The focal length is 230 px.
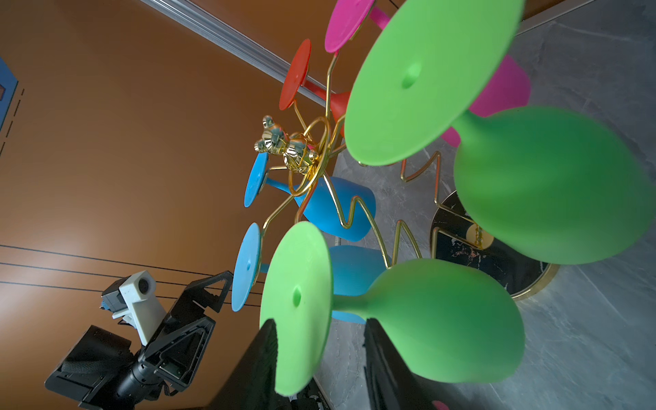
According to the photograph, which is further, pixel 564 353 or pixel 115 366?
pixel 115 366

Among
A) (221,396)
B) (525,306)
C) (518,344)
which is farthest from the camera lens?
(525,306)

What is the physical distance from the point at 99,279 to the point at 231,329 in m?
0.365

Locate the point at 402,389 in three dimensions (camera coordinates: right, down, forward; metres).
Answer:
(0.021, 0.047, 0.060)

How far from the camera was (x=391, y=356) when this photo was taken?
71mm

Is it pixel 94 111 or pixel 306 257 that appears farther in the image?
pixel 94 111

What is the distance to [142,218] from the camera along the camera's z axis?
59.9 centimetres

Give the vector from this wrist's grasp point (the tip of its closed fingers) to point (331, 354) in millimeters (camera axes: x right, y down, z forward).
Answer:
(27, 289, 441)

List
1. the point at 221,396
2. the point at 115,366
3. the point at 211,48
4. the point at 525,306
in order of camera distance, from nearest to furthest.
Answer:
1. the point at 221,396
2. the point at 525,306
3. the point at 115,366
4. the point at 211,48

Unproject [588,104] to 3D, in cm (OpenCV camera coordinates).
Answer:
(31.9, -10.4, 27.2)

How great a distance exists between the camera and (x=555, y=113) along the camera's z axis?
11.3 cm

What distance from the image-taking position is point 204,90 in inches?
25.31

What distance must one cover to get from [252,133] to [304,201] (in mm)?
604

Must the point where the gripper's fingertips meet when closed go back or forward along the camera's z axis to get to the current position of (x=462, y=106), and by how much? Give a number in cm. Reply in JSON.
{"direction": "back", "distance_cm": 3.0}

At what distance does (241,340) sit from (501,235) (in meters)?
0.811

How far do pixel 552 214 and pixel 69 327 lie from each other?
887 millimetres

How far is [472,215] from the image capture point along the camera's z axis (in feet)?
0.490

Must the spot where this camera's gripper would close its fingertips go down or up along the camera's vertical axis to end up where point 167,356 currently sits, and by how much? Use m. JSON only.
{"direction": "down", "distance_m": 0.129}

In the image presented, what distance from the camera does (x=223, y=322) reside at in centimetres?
71.1

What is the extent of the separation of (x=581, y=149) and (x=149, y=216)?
762 mm

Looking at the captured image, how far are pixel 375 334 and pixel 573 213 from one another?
11.9 cm

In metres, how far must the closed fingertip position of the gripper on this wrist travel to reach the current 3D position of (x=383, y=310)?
0.054

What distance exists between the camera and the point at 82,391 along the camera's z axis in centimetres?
30.1

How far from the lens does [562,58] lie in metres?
0.307

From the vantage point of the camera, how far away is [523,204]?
120mm

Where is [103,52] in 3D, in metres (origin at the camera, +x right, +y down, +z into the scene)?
(-0.512, -0.321, 0.541)
